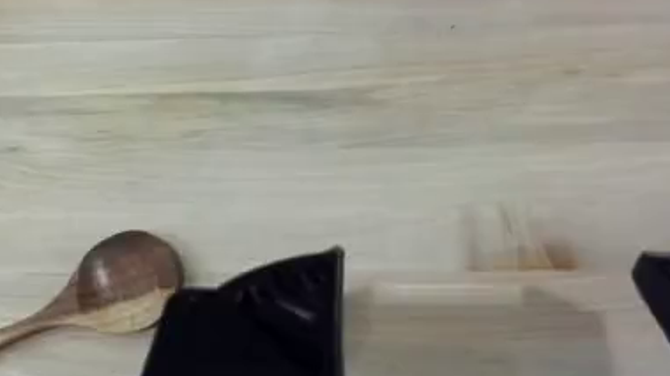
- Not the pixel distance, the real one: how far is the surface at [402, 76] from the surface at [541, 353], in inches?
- 8.6 inches
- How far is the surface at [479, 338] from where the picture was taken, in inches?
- 16.8 inches
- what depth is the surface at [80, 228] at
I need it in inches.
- 18.6 inches
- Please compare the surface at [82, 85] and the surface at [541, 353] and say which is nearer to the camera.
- the surface at [541, 353]
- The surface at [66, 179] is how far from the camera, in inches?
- 19.0 inches
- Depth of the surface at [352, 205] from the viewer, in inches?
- 18.0 inches
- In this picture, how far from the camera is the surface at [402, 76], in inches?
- 18.8 inches
